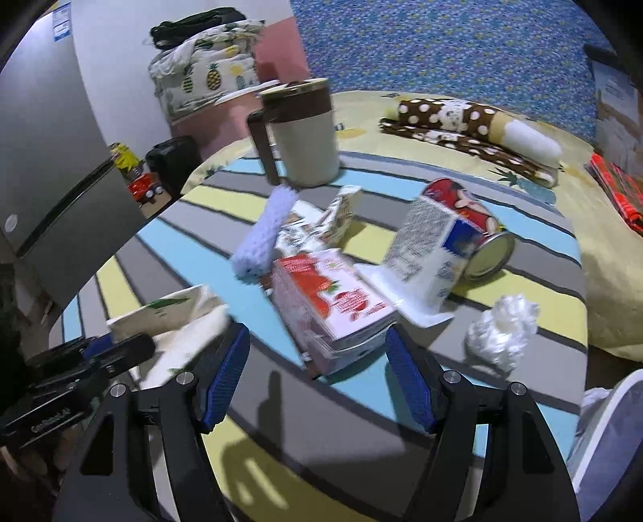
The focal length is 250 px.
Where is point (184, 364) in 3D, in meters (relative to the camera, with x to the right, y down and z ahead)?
(-0.087, 0.066, 0.141)

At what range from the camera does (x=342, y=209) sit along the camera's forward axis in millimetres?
203

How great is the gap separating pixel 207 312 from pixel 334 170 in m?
0.236

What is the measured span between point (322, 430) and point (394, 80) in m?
1.410

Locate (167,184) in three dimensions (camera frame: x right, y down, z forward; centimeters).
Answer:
(-69.3, -38.9, 97.7)

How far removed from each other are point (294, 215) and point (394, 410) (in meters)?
0.186

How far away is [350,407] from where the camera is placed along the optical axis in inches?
5.10

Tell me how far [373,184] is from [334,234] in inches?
4.92

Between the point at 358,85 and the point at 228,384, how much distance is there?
147.3 centimetres

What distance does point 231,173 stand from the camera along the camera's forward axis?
1.347 feet

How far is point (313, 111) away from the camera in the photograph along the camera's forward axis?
24.1 centimetres

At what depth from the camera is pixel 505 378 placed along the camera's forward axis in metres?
0.112

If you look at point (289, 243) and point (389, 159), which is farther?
point (389, 159)

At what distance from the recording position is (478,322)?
11.8 centimetres

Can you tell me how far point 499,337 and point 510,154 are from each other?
1.800 ft

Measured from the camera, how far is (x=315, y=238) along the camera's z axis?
18.8 cm

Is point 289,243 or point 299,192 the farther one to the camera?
point 299,192

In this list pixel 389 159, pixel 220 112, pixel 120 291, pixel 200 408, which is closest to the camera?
pixel 200 408

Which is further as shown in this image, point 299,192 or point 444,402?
point 299,192

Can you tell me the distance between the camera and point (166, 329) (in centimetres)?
15.5

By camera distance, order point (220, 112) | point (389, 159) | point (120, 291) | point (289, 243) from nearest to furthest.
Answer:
point (289, 243) → point (120, 291) → point (389, 159) → point (220, 112)

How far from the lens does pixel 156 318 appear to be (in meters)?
0.150

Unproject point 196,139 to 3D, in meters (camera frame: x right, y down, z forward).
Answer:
(-0.575, -0.620, 0.997)
